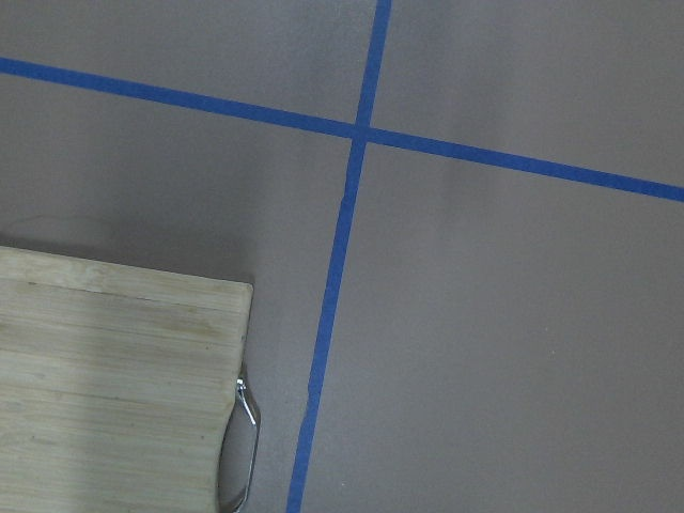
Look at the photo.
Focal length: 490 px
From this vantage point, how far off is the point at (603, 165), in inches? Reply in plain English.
It's about 14.0 inches away.
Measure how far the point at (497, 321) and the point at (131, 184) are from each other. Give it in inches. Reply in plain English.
My estimate is 10.7 inches.
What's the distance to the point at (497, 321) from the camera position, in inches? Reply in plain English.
14.0 inches or so.
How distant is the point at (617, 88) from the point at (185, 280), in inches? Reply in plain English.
The distance is about 13.1 inches.
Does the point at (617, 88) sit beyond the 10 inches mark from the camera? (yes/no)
Yes.
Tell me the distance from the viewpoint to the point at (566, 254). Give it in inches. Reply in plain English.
Around 14.1 inches.
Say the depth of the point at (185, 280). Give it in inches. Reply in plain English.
Roughly 12.7 inches from the viewpoint.
